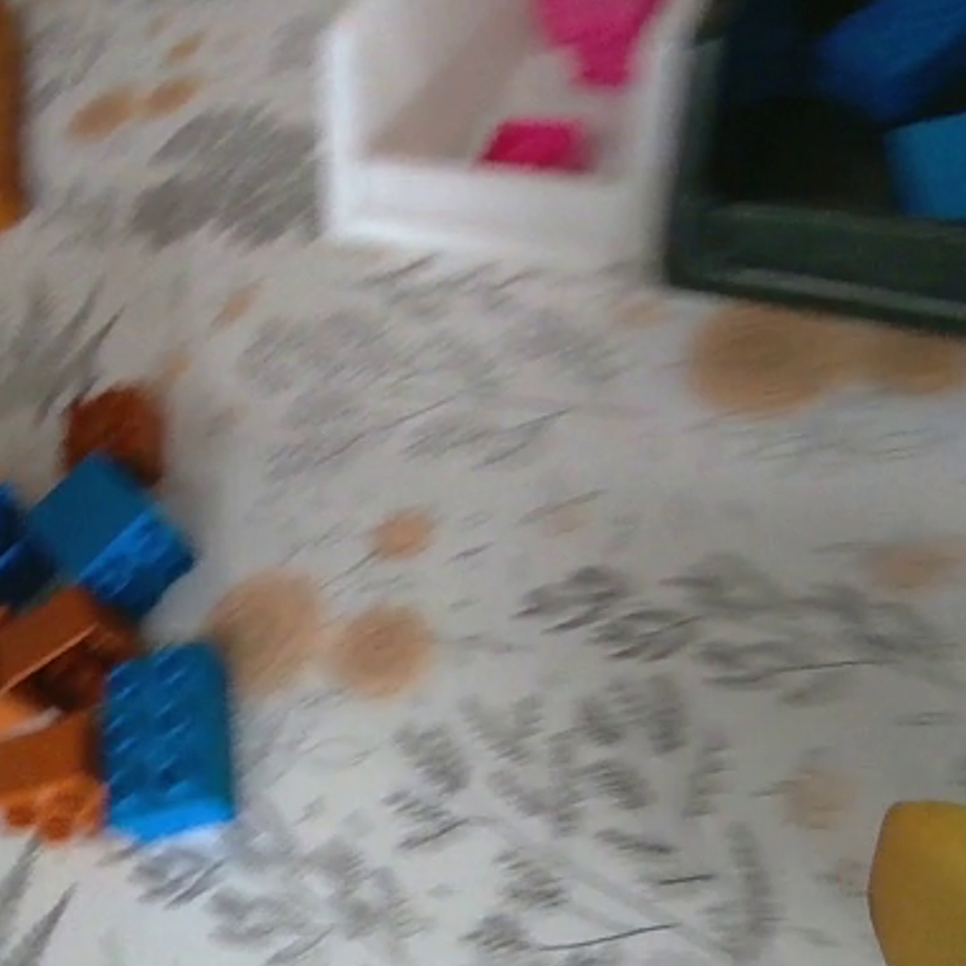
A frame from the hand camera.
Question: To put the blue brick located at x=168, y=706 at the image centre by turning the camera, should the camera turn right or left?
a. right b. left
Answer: b. left

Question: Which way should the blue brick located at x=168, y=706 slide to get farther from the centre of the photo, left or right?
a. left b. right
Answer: a. left

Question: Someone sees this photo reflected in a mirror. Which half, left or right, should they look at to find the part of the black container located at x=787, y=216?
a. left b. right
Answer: a. left

